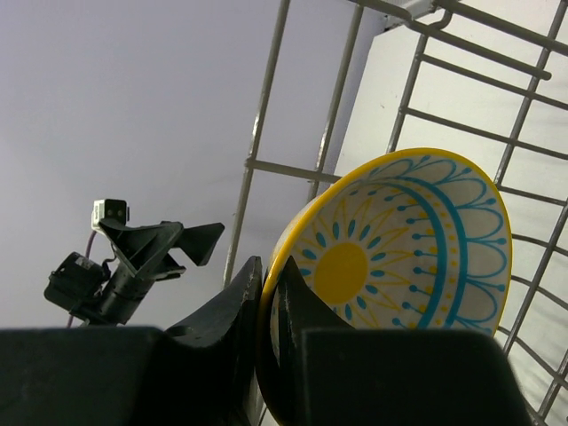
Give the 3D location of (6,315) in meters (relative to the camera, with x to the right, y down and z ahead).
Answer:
(-0.603, 0.216, 0.749)

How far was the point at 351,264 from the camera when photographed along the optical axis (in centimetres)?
17.2

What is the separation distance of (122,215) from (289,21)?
45.8 centimetres

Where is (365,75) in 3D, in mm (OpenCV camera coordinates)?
(158, -277, 693)

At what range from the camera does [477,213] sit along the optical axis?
0.503 ft

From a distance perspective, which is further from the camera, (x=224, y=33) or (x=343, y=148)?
(x=343, y=148)

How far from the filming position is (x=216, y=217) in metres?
0.755

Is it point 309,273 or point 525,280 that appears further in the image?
point 525,280

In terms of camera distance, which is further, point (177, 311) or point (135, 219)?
point (177, 311)

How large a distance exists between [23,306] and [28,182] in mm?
283

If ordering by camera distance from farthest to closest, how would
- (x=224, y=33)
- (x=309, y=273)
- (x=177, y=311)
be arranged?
(x=177, y=311) → (x=224, y=33) → (x=309, y=273)

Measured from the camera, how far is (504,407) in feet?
0.096

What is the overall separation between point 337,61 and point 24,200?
0.670 metres

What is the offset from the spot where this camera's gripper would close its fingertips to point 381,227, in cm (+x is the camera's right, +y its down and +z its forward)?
(5.1, -1.3, 2.1)

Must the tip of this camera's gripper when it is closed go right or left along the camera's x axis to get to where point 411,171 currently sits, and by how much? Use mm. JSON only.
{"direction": "right", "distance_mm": 57}

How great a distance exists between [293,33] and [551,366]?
0.635 meters

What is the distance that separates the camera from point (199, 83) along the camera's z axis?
660 mm

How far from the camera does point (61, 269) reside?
477 mm

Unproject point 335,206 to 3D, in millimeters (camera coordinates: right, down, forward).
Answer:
(22, -4, 158)

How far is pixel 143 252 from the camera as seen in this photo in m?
0.440

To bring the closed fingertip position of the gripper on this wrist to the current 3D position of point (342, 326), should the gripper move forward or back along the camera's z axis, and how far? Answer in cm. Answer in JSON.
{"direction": "back", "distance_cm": 7.1}

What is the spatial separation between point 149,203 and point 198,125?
190 mm

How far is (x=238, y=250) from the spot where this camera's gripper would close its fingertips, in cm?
65.5

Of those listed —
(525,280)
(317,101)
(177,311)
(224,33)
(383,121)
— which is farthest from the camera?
(177,311)

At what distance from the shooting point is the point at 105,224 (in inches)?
17.76

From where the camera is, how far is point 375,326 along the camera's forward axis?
0.572ft

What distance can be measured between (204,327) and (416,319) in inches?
5.17
